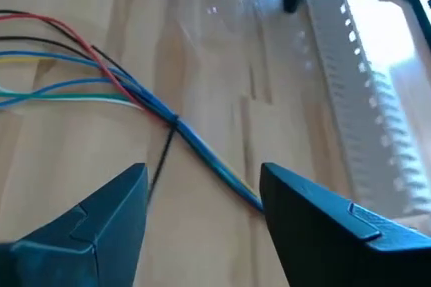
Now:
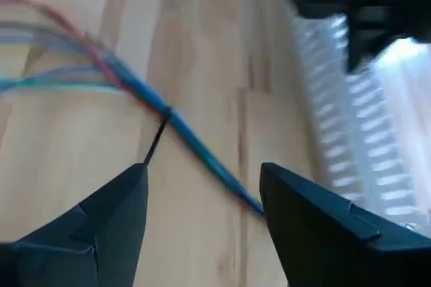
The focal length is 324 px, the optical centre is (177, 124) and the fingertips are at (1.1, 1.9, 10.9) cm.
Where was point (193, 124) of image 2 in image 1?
[199, 132]
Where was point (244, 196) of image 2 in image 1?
[252, 201]
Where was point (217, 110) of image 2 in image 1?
[222, 119]
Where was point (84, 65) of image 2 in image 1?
[92, 77]
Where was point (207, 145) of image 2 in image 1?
[214, 152]
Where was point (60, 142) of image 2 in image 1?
[71, 152]
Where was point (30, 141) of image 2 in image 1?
[41, 151]
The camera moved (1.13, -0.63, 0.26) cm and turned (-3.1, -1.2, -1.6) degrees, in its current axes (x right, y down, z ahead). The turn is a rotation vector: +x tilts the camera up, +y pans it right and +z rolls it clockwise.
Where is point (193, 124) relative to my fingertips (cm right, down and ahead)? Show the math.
Same point in image 1: (199, 132)
Lens distortion: small
With the camera's turn undone = (199, 132) rotated by (3.1, 1.2, 1.6) degrees = (206, 115)
Shift in x = 206 - 193 = 13 px
Pixels from centre = 206 - 177 = 29 px
Depth = (focal length · move right - pixels from centre · move ahead) / shift = (324 · 1.13 - 29 · 0.26) / 13 = (366.12 - 7.54) / 13 = 358.58 / 13 = 27.6 cm
Right of the camera = (x - centre x) · depth / focal length = (193 - 177) · 27.6 / 324 = 1.4 cm
Down from the camera = (y - centre y) · depth / focal length = (124 - 124) · 27.6 / 324 = 0.0 cm
Offset = (right, down, depth) - fingertips = (1.4, 0.0, 27.6) - (1.1, 1.9, 10.9) = (0.3, -1.9, 16.7) cm
Would the fingertips close on that exact spot? no
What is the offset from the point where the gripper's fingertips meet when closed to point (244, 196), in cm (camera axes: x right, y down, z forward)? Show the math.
Same point in image 1: (252, 201)
Lens distortion: small, but the point shifts too little to triangulate reliably
Estimated depth ≈ 26.4 cm
Right of the camera = (x - centre x) · depth / focal length = (244 - 177) · 26.4 / 324 = 5.5 cm
Down from the camera = (y - centre y) · depth / focal length = (196 - 124) · 26.4 / 324 = 5.9 cm
Offset = (right, down, depth) - fingertips = (5.5, 5.9, 26.4) - (1.1, 1.9, 10.9) = (4.4, 4.0, 15.5) cm
Would the fingertips close on that exact spot? no
